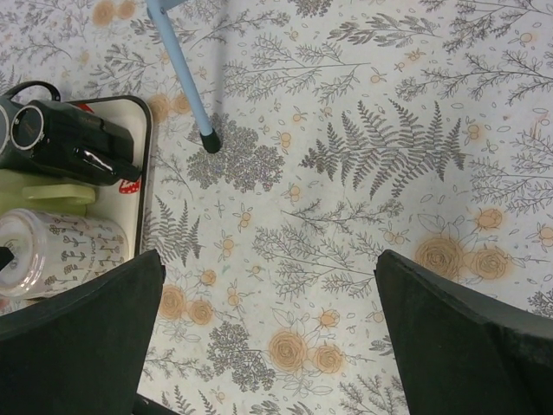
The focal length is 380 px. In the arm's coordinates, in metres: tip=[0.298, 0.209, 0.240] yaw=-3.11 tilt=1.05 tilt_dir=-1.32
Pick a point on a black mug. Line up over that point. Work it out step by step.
Black mug: at (74, 143)
Where the gripper would land: (355, 262)
Error right in the picture ≈ -0.273 m
Error up in the picture ≈ 0.124 m
Picture right, in the arm's axes = (cos(yaw), sin(yaw)) = (cos(-3.11), sin(-3.11)) = (-1.000, -0.032)
Picture up, in the arm's axes = (-sin(yaw), cos(yaw)) = (0.032, -1.000)
Move = error right * picture right + error up * picture up = -0.273 * (-1.000, -0.032) + 0.124 * (0.032, -1.000) = (0.277, -0.115) m
Target = tip + move = (0.298, 0.209) + (0.277, -0.115) = (0.575, 0.094) m
Distance to move = sqrt(0.277^2 + (-0.115)^2) = 0.300 m
Lined up already (within 0.02 m)? 0.300 >= 0.02, so no
